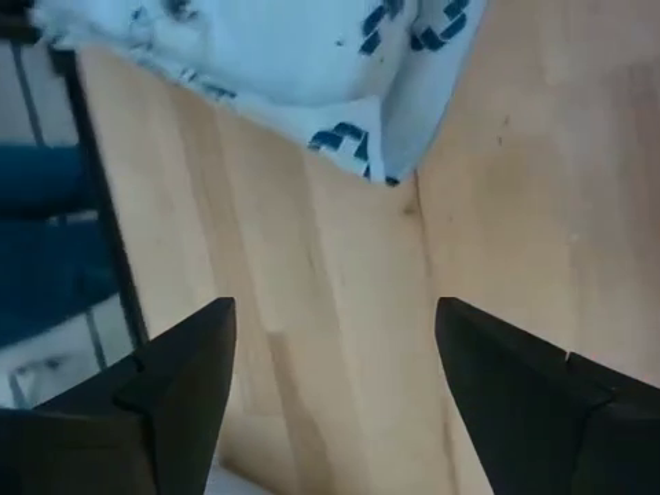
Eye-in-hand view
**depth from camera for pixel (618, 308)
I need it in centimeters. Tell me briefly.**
Measured from the camera, pixel (618, 308) is 13.4 centimeters away.

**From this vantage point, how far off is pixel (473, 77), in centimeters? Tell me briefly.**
The depth of pixel (473, 77) is 14.0 centimeters.

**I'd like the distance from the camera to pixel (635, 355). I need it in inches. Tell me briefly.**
From the lens, pixel (635, 355) is about 5.3 inches away.

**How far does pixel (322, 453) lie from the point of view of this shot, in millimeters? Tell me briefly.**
Relative to the camera, pixel (322, 453) sits at a depth of 208 millimeters.

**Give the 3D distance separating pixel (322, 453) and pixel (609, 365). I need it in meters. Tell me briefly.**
A straight line from pixel (322, 453) to pixel (609, 365) would be 0.127 meters long.

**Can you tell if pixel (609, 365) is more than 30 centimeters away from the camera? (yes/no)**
no

